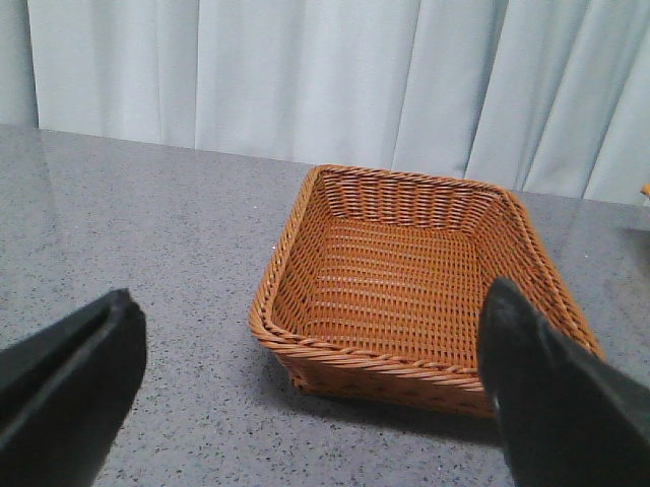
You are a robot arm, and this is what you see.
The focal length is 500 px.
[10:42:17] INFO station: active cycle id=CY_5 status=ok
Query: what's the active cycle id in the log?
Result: CY_5
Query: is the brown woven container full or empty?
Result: it's empty
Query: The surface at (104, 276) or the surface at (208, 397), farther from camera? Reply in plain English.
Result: The surface at (104, 276) is further away.
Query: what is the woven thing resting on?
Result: it's resting on the speckled grey surface.
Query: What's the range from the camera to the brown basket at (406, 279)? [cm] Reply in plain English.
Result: Approximately 49.9 centimeters.
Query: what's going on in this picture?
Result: a brown woven basket sits on a speckled grey surface in front of a white pleated backdrop, with two dark blurry gripper fingers in the foreground.
